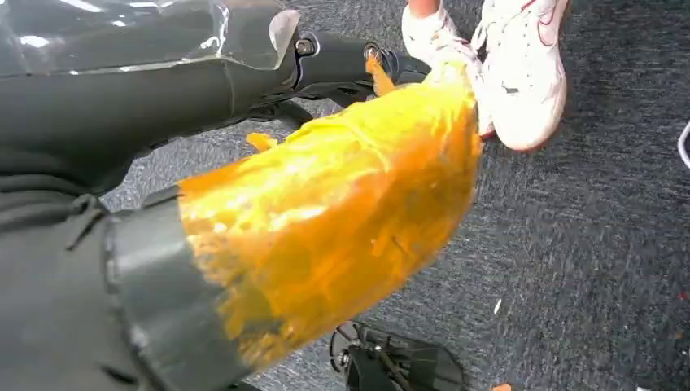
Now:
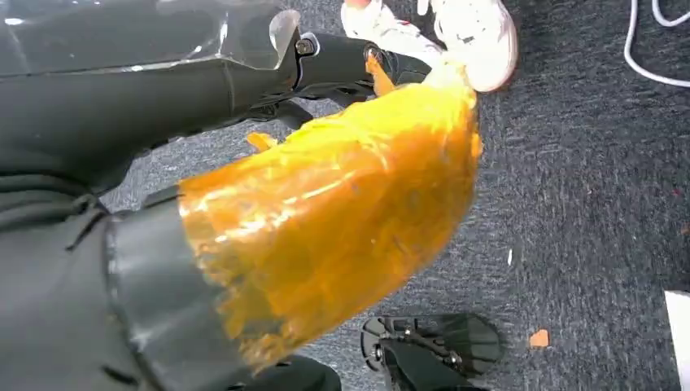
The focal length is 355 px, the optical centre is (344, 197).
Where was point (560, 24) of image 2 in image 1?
[622, 90]
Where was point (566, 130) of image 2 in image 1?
[593, 200]
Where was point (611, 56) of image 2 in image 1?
[664, 139]
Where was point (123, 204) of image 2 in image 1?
hidden
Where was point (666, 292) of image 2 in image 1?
[639, 388]
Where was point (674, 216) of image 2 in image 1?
[673, 319]
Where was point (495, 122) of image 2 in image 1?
[525, 170]
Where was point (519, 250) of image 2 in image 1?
[508, 302]
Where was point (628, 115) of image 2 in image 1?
[661, 204]
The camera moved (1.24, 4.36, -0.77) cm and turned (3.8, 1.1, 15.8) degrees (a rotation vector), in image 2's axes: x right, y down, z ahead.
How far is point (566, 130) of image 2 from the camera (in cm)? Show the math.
Match in image 1: (593, 200)
Lens distortion: small
Corrected for the turn = (593, 200) rotated by (-3.8, -1.1, -15.8) degrees = (577, 157)
Disparity in y = 157 - 130 = 27 px
Pixels from centre = 157 - 197 = -40 px
Depth = (focal length × move down - pixels from centre × move ahead) / disparity = (355 × 4.36 - (-40) × (-0.77)) / 27 = (1547.8 - 30.8) / 27 = 1517 / 27 = 56.2 cm
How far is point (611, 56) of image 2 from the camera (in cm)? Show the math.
Match in image 1: (664, 139)
Lens distortion: small
Corrected for the turn = (664, 139) rotated by (-3.8, -1.1, -15.8) degrees = (623, 82)
Disparity in y = 82 - 56 = 26 px
Pixels from centre = 82 - 197 = -115 px
Depth = (focal length × move down - pixels from centre × move ahead) / disparity = (355 × 4.36 - (-115) × (-0.77)) / 26 = (1547.8 - 88.55) / 26 = 1459.25 / 26 = 56.1 cm
